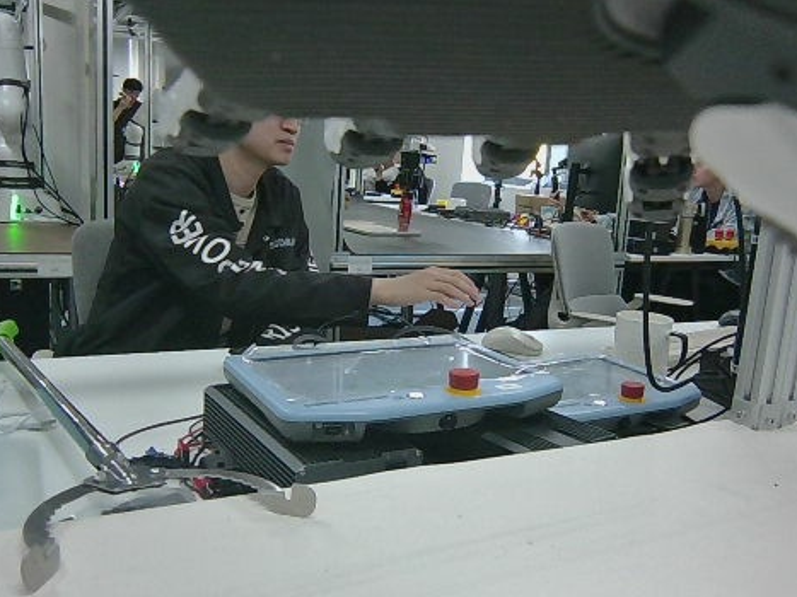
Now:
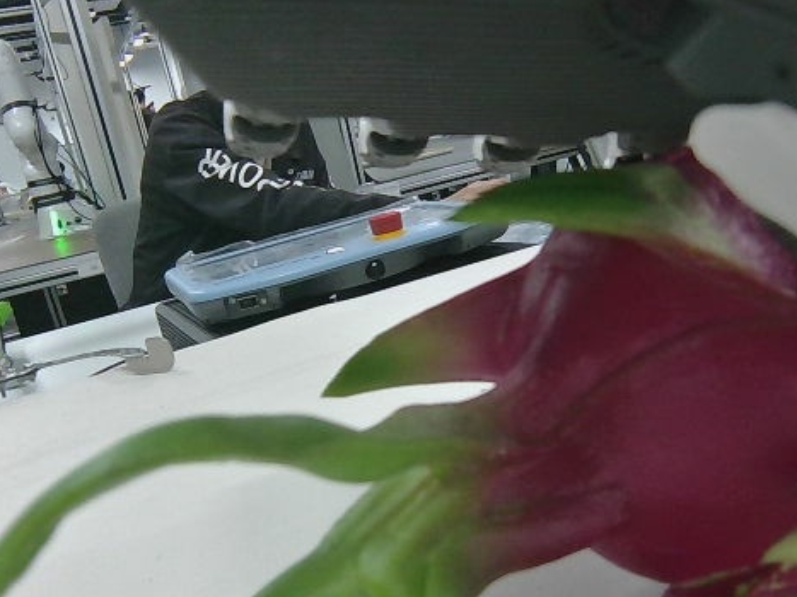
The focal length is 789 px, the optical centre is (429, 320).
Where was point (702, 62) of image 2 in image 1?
on the gripper
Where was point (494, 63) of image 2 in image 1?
on the gripper
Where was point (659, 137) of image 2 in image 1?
on the gripper
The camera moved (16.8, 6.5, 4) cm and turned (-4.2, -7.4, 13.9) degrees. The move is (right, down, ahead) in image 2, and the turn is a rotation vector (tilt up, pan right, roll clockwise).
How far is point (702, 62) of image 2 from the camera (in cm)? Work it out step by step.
Match in image 1: it moves with the camera, so can't triangulate
Estimated depth ≈ 8.1 cm
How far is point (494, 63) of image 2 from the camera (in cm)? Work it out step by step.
Match in image 1: it moves with the camera, so can't triangulate
Estimated depth ≈ 9.0 cm
